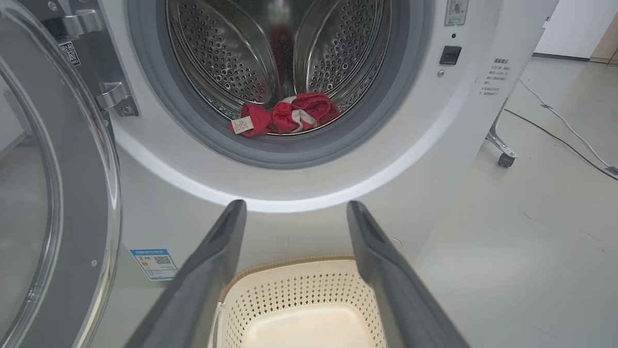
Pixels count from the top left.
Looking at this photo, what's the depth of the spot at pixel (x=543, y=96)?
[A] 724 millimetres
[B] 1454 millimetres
B

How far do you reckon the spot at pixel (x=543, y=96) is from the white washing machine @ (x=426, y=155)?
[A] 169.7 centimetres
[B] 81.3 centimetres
A

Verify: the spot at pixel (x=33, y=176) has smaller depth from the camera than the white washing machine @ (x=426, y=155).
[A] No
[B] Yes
B

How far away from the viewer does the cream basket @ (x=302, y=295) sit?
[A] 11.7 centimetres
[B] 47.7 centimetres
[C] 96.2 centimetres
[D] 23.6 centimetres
B

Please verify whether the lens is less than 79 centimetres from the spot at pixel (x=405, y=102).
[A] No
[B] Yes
B

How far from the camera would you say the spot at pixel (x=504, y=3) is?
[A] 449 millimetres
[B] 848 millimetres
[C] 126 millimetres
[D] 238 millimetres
D

